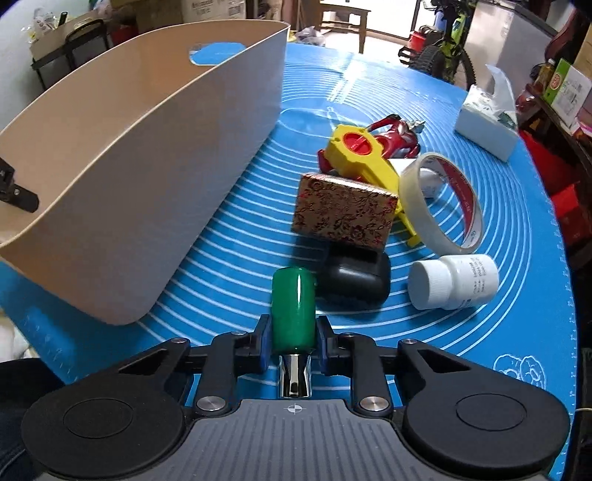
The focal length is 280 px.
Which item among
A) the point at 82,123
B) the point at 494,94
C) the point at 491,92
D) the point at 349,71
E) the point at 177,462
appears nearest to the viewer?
the point at 177,462

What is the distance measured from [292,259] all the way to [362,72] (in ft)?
1.30

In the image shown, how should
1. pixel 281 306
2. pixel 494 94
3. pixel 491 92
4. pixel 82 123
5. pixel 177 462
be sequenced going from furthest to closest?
pixel 491 92 > pixel 494 94 > pixel 82 123 > pixel 281 306 > pixel 177 462

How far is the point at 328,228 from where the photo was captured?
16.0 centimetres

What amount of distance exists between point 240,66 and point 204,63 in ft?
1.25

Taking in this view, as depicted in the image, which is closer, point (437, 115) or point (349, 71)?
point (437, 115)

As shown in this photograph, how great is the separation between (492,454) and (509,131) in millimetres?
382

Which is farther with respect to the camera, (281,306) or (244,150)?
(244,150)

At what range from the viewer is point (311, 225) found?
0.530 ft

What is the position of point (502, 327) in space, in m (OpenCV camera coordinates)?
(0.163, 0.053, 0.170)

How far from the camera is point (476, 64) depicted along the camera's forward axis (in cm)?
100.9

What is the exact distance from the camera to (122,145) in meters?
0.08

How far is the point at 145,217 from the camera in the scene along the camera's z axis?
12.1 centimetres

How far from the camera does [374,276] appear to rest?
0.535 feet

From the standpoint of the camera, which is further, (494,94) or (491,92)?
(491,92)

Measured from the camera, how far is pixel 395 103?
1.093ft

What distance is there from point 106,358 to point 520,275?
1.136 ft

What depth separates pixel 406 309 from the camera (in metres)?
0.18

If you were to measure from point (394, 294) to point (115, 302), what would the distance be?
0.580 feet

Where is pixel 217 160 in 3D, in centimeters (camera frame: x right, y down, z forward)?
(-5.3, -6.7, 17.1)

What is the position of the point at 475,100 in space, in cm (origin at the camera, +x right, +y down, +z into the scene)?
(24.4, -21.9, 27.1)

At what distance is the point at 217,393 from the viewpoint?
0.06 m
